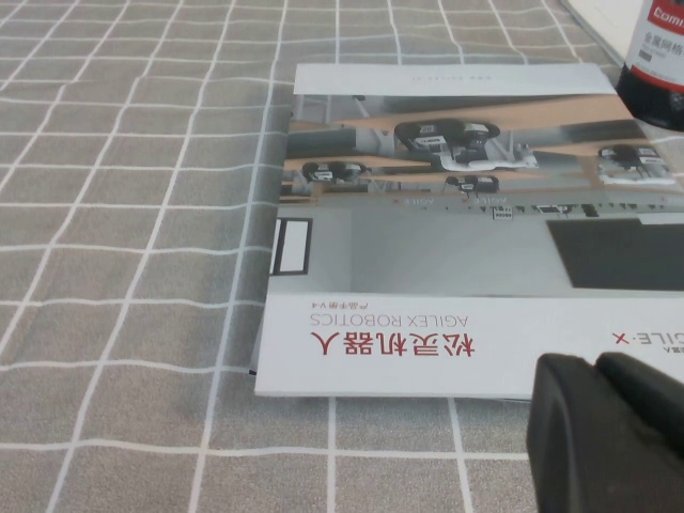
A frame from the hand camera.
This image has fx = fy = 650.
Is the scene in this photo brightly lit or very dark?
Brightly lit
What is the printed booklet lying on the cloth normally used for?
Reading product information
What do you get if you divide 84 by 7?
Dividing 84 by 7 gives 12.
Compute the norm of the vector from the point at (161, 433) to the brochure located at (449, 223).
6.3 inches
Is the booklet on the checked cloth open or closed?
The booklet is closed.
